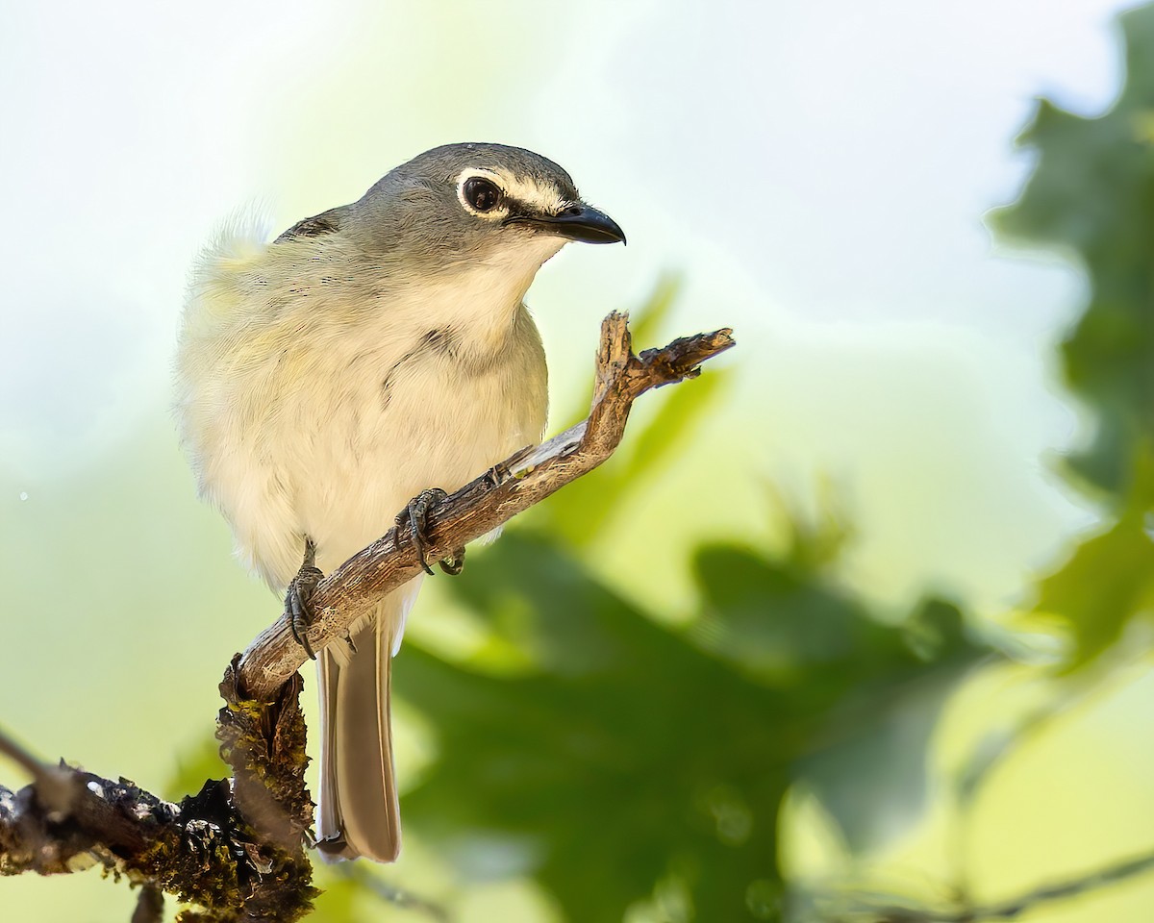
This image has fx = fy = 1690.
From the viewpoint, the surface at (1108, 329) is farther than the bare twig at (485, 498) by approximately eight centimetres.
Relative to the camera, the surface at (792, 623) sits at a depth of thirty centimetres.
A string stretched from the surface at (792, 623) to the bare twig at (485, 498) would measure ten centimetres.
As far as I can tell, the surface at (1143, 505) is twenty-seven centimetres from the camera.
The range from the camera to the surface at (512, 383) is twenty-seven centimetres.
The real-world distance between the surface at (1108, 329) and the surface at (512, 383) is approximately eleven centimetres.
